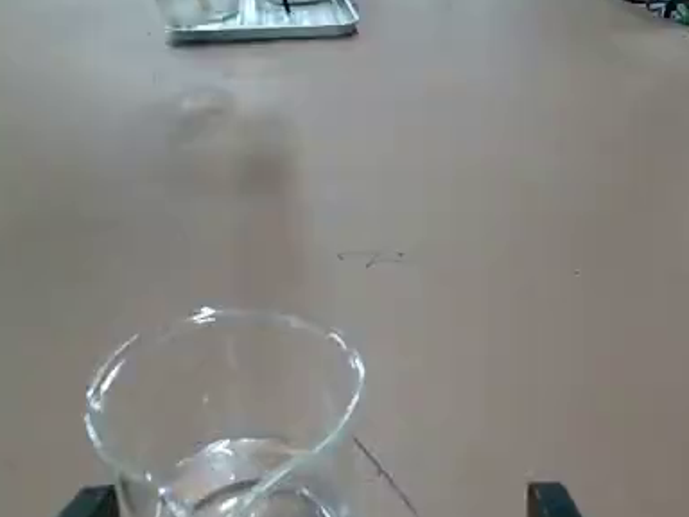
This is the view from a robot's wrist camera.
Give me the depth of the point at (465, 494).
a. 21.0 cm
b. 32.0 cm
a
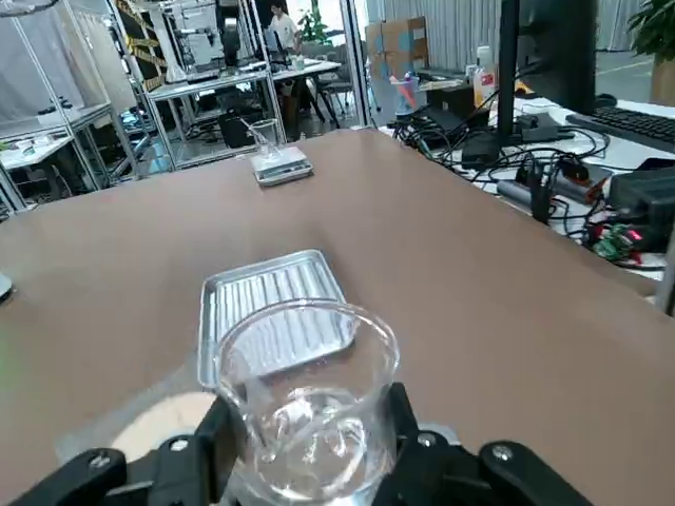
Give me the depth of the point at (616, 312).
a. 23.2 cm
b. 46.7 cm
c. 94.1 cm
b
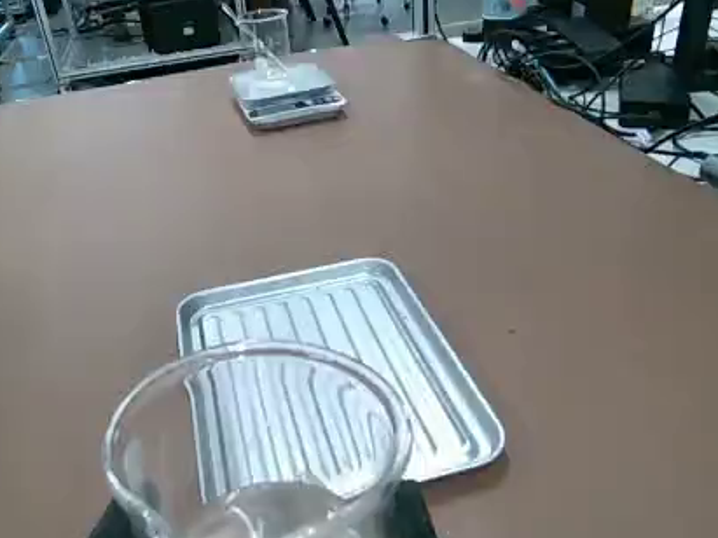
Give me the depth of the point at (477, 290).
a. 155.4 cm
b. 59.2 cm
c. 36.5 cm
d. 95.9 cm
b
